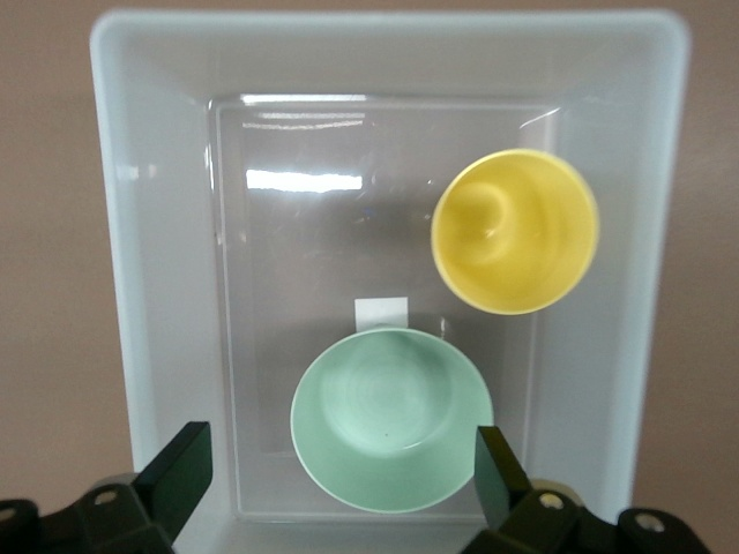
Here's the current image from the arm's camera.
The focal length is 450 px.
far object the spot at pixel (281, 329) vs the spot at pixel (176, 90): the spot at pixel (281, 329)
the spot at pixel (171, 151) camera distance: 0.241 m
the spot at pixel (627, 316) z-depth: 0.214 m
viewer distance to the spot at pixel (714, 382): 0.311 m
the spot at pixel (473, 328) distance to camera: 0.307 m
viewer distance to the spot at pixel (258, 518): 0.331 m
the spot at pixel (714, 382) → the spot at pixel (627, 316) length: 0.160 m
